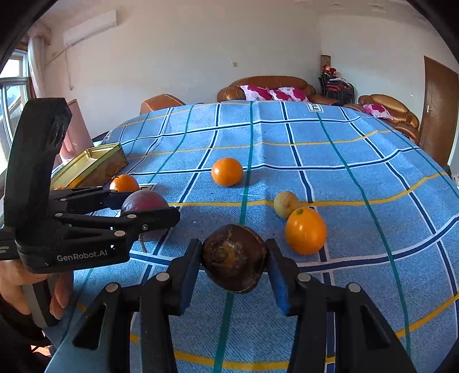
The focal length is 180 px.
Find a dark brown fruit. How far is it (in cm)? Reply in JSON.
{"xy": [234, 257], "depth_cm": 9.5}
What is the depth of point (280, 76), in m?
2.508
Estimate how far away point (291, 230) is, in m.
0.132
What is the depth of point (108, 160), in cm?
28.5
